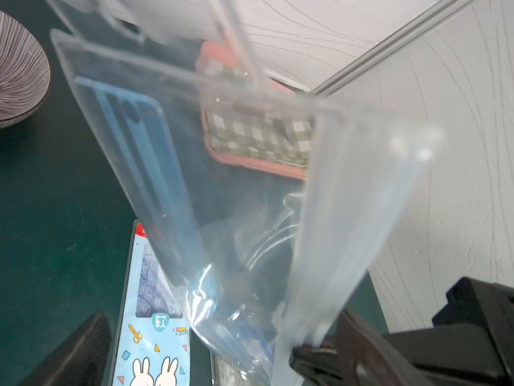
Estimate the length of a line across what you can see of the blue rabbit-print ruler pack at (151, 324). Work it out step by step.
Real size ≈ 7.7 cm
Edge pixels: (120, 322), (189, 328)
Size in pixels = √((189 − 120)² + (328 − 322)²) = 69 px
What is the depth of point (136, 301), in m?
0.282
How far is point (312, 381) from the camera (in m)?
0.130
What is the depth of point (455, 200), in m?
0.548
